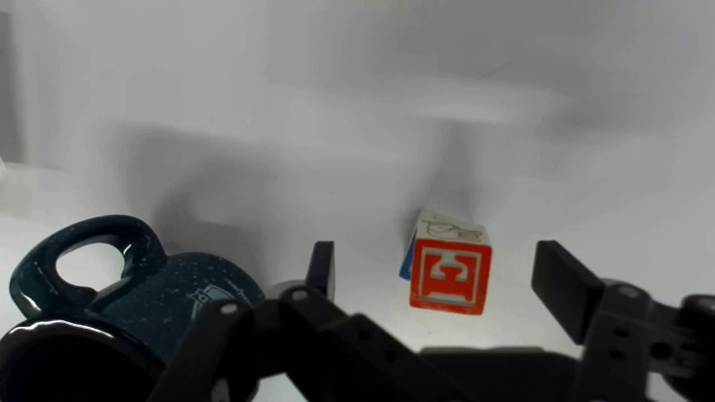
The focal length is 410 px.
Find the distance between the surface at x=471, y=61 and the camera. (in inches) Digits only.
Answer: 7.8
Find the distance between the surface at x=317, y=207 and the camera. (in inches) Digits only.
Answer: 9.1
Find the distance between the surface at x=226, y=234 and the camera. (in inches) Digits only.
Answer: 9.7
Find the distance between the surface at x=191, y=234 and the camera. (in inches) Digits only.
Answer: 9.9
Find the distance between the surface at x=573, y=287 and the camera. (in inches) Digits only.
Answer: 5.2
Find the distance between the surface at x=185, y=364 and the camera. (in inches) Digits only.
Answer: 3.5
